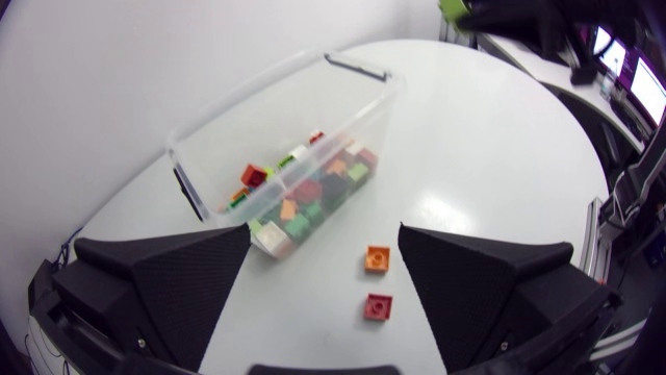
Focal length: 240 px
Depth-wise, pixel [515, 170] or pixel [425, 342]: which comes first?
pixel [425, 342]
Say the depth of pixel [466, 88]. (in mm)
551 millimetres
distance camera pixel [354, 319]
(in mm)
259 millimetres
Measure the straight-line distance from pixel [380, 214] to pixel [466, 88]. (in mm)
479 millimetres
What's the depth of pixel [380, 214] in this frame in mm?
353 millimetres
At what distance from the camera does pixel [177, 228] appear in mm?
374 millimetres
